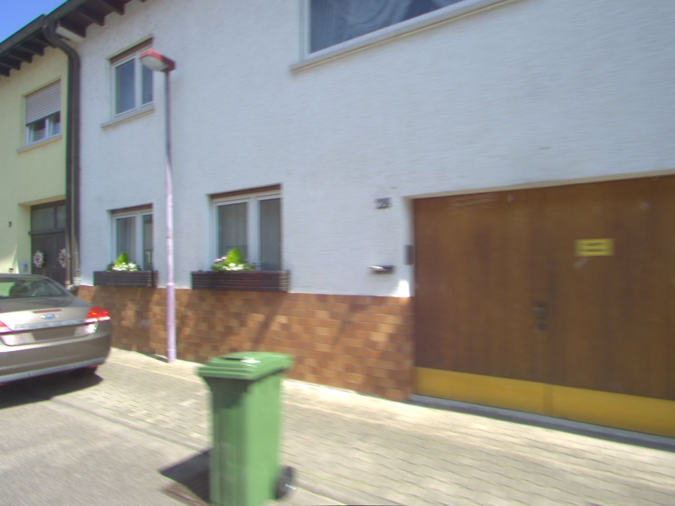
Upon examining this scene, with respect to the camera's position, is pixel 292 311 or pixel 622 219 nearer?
pixel 622 219

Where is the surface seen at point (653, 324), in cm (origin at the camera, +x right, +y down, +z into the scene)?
(275, 60, 347)

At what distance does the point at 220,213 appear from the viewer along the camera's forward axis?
21.5 feet

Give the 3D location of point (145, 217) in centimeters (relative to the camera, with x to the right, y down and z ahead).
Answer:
(-347, -61, 767)

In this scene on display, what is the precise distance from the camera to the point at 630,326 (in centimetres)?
356

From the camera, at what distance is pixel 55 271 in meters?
9.81

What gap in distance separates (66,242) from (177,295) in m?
4.66

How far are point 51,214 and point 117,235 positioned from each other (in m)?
3.14

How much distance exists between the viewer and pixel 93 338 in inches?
205

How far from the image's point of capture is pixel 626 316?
3598 millimetres

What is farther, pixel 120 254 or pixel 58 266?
pixel 58 266

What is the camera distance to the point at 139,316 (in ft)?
24.4

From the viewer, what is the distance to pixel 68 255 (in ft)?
28.5

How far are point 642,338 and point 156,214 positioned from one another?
22.8ft

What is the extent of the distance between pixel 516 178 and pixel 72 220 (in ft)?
28.3

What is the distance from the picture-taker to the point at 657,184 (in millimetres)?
3502

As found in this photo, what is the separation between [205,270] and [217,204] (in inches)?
38.9

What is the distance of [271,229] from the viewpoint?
6.25 m

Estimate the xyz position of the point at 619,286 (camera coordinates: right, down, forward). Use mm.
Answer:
(2549, 290, 3630)

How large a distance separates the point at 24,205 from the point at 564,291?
1186 centimetres

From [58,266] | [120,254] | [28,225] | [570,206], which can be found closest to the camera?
[570,206]

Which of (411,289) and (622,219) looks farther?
(411,289)

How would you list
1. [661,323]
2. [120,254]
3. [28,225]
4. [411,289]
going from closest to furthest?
[661,323] → [411,289] → [120,254] → [28,225]
